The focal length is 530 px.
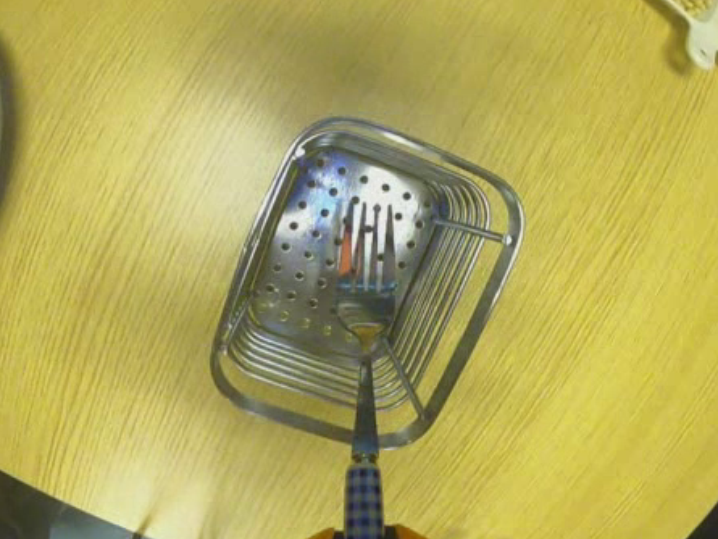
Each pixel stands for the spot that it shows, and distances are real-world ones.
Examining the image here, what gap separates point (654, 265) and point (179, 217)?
259 millimetres

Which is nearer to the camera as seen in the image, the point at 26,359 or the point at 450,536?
the point at 26,359

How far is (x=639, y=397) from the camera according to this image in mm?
285

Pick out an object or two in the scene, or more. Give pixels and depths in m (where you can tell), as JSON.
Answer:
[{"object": "fork", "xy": [367, 375]}, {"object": "wire cutlery holder", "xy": [292, 375]}, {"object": "wooden table", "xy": [163, 50], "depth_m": 0.237}]

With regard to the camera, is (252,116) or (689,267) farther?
(689,267)

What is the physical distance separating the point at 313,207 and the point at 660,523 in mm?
357

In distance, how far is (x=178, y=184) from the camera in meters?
0.25

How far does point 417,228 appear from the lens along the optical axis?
259mm

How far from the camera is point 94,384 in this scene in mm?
258

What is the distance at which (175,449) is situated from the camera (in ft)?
0.88

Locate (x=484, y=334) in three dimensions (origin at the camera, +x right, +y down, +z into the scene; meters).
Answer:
(0.066, 0.039, 0.270)

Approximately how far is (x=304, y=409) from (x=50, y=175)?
198mm

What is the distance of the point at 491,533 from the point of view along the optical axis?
293 mm

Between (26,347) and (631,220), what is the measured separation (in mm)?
347

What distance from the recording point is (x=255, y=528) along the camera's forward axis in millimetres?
279

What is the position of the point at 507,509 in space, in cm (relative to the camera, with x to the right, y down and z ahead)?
(9.4, 17.0, 29.1)

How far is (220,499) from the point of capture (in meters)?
0.27

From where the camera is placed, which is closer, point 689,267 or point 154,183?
point 154,183
